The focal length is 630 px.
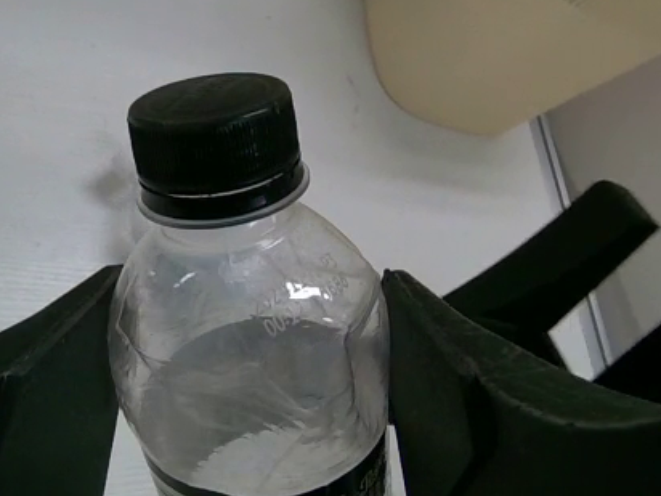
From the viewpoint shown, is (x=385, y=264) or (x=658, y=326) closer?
(x=658, y=326)

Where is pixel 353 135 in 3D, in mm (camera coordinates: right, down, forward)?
(21, -107, 596)

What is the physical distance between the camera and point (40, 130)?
0.426 meters

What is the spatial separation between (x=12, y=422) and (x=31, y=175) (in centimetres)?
37.5

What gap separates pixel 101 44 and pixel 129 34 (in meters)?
0.027

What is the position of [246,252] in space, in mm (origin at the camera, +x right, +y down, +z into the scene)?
(-15, 1, 113)

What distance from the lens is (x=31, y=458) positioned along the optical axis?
0.089 meters

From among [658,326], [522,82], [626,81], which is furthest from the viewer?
[626,81]

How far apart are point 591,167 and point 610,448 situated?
0.802 metres

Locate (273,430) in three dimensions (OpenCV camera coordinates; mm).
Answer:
(-11, 34, 119)

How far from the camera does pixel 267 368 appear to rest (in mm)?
116

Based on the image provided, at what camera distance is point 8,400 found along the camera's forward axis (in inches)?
3.21

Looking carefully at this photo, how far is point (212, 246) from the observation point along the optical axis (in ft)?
0.366

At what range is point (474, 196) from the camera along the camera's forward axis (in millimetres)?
663

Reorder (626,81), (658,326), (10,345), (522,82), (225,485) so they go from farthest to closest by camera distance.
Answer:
(626,81) > (522,82) > (658,326) > (225,485) > (10,345)

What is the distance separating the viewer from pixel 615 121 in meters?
0.764

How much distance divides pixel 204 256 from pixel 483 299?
0.356 ft

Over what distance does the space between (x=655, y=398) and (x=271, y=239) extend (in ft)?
0.455

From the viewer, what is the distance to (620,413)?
0.217 ft

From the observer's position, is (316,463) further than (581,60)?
No

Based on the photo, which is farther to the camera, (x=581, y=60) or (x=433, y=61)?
(x=433, y=61)

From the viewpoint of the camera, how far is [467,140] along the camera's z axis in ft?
2.258

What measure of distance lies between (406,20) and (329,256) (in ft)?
1.728
